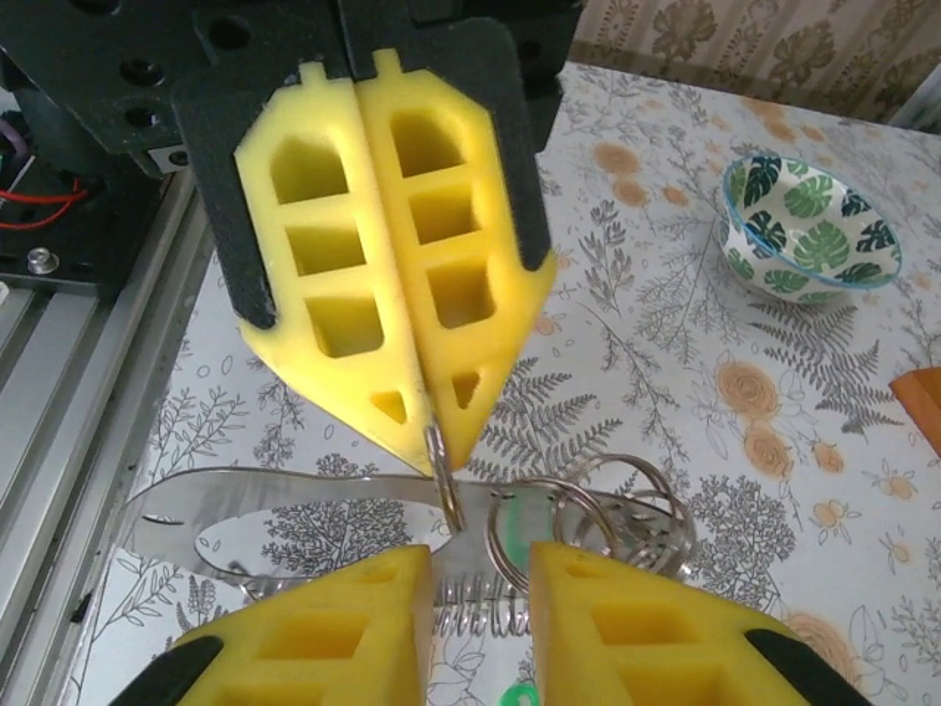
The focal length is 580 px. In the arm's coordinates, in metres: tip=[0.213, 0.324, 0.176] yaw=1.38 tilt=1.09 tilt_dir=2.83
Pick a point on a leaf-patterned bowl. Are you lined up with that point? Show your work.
Leaf-patterned bowl: pixel (809, 241)
Spot straight below the gripper: (386, 689)
Offset right in the image ≈ 0.283 m
Offset up in the image ≈ 0.282 m
Image right, in the arm's axes = (cos(yaw), sin(yaw)) = (cos(1.38), sin(1.38)) = (0.190, 0.982)
Image up, in the arm's axes = (-sin(yaw), cos(yaw)) = (-0.982, 0.190)
Move = offset right · image right + offset up · image up = 0.283 · (0.190, 0.982) + 0.282 · (-0.982, 0.190) = (-0.223, 0.331) m
Goal = tip + move = (0.213, 0.324) + (-0.223, 0.331) = (-0.010, 0.655) m
Length of the move = √((-0.223)² + 0.331²) = 0.399 m
Lined up (within 0.02 m)? 0.399 ≥ 0.02, so no
